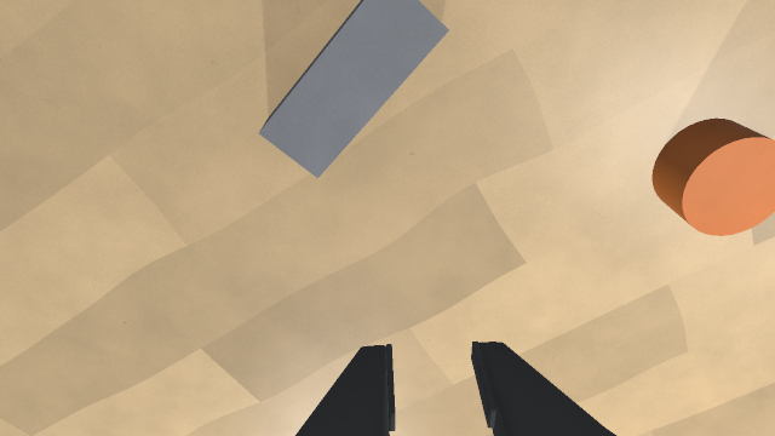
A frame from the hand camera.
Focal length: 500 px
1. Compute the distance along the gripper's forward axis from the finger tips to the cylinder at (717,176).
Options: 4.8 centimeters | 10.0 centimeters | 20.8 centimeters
10.0 centimeters
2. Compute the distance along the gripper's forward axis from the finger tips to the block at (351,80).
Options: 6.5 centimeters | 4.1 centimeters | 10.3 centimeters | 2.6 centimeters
10.3 centimeters
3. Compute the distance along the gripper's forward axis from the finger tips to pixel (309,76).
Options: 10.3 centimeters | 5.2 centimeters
10.3 centimeters
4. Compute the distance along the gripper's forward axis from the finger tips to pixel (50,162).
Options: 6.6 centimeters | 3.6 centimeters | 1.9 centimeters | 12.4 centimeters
12.4 centimeters
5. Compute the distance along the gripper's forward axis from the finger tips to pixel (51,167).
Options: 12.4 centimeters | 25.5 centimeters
12.4 centimeters
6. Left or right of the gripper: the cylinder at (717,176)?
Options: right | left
right
